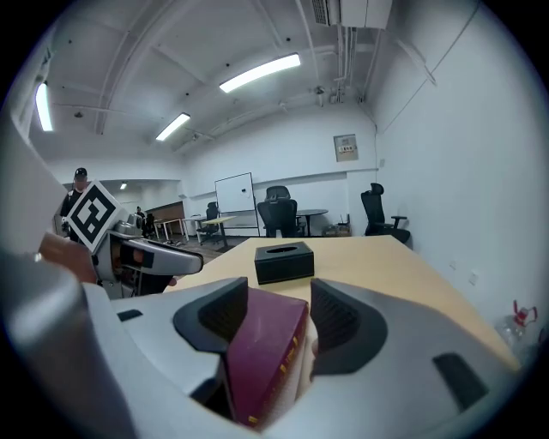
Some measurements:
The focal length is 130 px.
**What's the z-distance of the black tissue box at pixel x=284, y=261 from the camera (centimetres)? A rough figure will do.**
41cm

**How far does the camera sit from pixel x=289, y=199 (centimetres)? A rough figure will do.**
151cm

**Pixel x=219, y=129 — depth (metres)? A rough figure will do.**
2.84m

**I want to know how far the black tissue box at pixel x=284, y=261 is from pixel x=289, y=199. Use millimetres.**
1151mm

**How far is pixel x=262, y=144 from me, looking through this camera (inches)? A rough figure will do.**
110in

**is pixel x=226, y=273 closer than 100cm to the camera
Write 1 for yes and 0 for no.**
1

